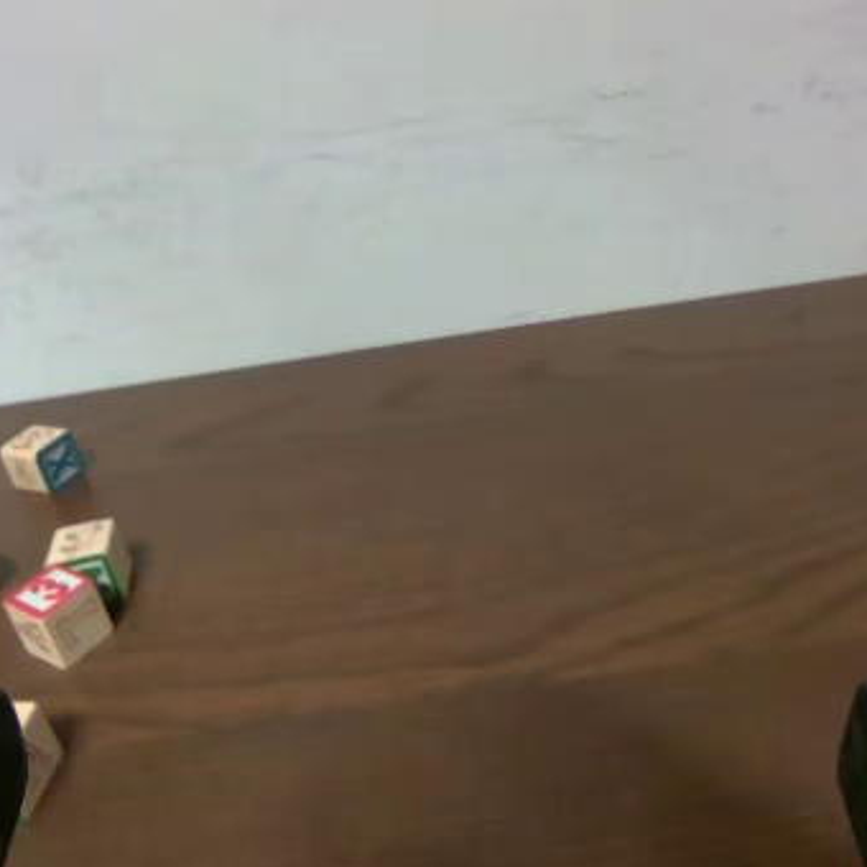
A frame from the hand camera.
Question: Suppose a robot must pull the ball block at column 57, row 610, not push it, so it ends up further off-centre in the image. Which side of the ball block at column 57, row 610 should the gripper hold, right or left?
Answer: left

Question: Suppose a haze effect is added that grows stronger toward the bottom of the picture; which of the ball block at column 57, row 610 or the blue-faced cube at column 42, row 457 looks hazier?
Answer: the ball block

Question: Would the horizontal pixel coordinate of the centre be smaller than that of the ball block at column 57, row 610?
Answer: no

